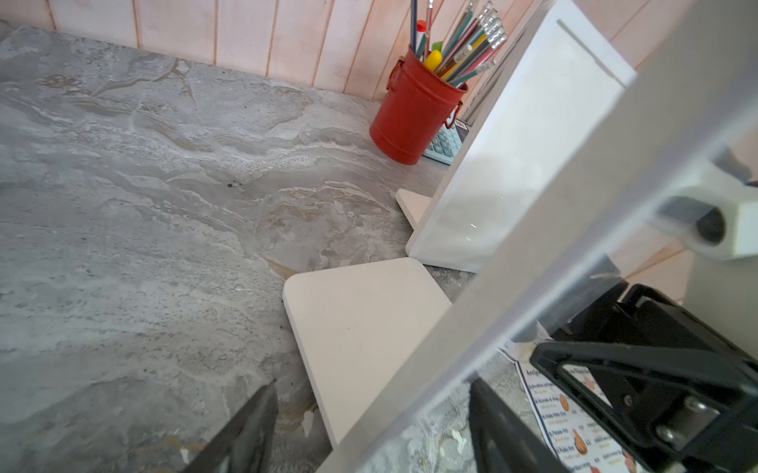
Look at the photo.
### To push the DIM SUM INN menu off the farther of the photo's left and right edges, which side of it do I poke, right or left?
right

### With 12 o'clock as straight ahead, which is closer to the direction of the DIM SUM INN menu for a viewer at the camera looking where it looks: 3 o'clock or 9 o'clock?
3 o'clock

